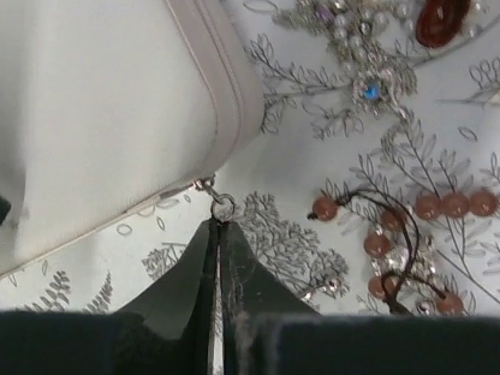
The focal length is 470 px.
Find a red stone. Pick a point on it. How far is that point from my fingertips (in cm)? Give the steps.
Where the fingertips would meet: pixel (220, 231), depth ≈ 14.9 cm
Red stone: pixel (447, 7), depth ≈ 13.1 cm
Ahead = object depth - fingertip depth = 13.1 - 14.9 = -1.8 cm
Right of the fingertips ≈ 6.4 cm
Down from the fingertips ≈ -6.5 cm
Straight-line distance = sqrt(ahead^2 + right^2 + down^2) = sqrt((-1.8)^2 + 6.4^2 + (-6.5)^2) = 9.3 cm
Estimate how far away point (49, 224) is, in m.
0.131
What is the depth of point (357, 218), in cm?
15.4
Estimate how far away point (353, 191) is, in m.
0.152
